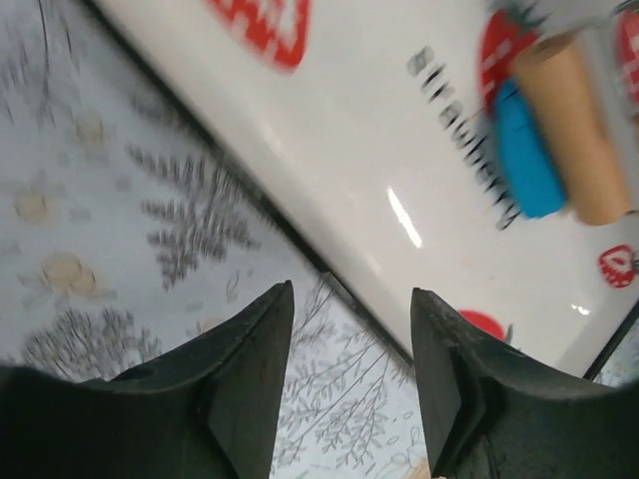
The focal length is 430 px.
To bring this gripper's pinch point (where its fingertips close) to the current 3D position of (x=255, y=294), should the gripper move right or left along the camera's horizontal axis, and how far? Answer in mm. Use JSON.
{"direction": "left", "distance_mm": 39}

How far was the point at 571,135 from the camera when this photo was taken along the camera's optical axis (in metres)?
0.202

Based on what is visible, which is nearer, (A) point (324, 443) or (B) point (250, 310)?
(B) point (250, 310)

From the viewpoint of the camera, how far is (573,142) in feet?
0.671

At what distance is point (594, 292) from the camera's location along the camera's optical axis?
27.3cm

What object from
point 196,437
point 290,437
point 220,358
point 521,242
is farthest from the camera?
point 521,242

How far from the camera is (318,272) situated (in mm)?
195

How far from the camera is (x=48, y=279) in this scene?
0.523 ft

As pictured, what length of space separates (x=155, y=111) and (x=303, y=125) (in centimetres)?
5.7

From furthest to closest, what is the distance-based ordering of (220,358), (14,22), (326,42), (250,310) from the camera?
(326,42) → (14,22) → (250,310) → (220,358)

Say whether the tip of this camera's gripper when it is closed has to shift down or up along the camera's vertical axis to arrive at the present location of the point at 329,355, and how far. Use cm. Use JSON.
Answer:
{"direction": "down", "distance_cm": 3.5}

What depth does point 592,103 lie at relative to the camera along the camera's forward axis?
0.638 feet

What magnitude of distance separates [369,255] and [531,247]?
10.9 cm

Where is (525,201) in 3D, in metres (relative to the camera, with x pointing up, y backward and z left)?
(0.020, -0.218, -0.110)

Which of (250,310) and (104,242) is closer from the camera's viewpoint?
(250,310)

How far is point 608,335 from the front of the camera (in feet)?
0.940

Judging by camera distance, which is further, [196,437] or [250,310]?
[250,310]

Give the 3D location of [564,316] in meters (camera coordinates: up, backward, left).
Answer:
(-0.051, -0.264, -0.160)

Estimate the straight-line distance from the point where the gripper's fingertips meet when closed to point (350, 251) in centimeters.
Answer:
5.3

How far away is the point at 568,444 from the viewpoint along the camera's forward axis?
1.70 inches

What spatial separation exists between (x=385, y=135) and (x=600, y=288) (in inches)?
7.74

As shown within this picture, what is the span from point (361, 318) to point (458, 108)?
4.55 inches

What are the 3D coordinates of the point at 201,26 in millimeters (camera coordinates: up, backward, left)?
(79, -165, 44)

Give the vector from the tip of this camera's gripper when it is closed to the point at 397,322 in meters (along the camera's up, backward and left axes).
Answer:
(-0.022, -0.067, -0.028)

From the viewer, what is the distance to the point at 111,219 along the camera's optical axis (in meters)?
0.164

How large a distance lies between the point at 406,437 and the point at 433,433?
0.141 metres

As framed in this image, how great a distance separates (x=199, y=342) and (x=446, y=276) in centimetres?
15.9
